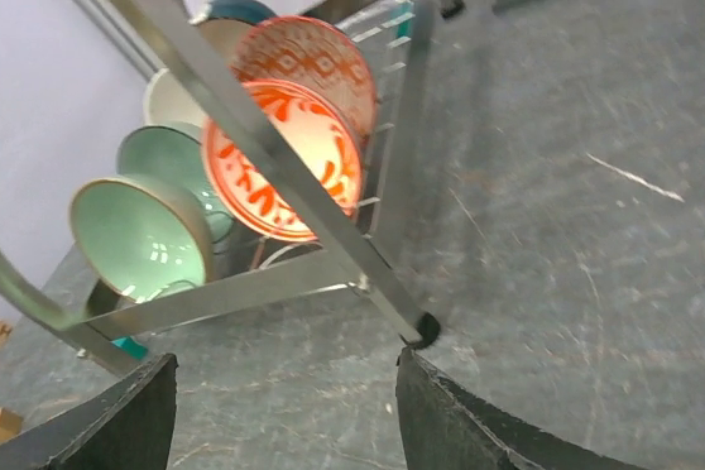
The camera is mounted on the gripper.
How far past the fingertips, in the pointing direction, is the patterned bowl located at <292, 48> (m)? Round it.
0.32

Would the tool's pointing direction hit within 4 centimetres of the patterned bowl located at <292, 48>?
no

